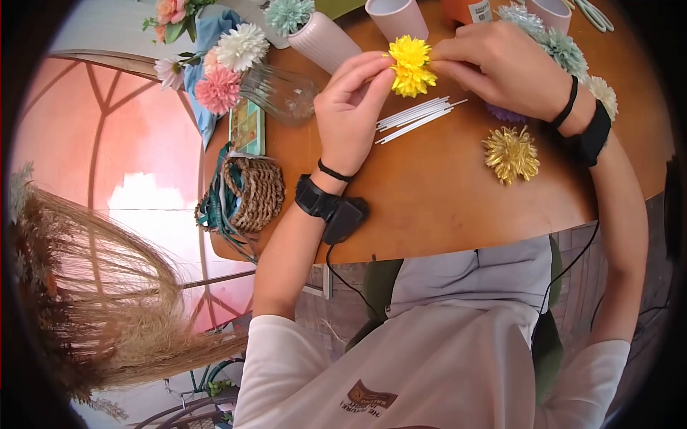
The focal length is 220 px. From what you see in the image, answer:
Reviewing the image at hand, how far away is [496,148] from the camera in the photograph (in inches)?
7.06

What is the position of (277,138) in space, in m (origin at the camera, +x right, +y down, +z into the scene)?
(-0.126, -0.133, 0.384)

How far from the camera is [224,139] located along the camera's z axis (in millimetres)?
533

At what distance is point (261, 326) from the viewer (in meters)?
0.260

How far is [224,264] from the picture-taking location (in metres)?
0.924

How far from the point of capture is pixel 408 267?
0.514 m

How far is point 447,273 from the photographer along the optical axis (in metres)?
0.436

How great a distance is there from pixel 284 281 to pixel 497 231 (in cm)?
28.9

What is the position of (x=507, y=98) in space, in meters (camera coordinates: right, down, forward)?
(0.134, -0.091, 0.125)

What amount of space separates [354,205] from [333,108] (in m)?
0.113

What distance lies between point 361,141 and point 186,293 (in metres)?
0.838

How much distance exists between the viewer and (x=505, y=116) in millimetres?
169

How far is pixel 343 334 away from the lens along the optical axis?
3.702 ft

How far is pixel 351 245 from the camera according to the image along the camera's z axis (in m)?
0.297

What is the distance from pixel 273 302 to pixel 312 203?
171mm

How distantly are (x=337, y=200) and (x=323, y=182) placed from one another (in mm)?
28

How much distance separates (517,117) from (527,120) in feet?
0.111

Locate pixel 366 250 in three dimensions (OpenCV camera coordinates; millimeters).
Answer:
(29, 54, 285)
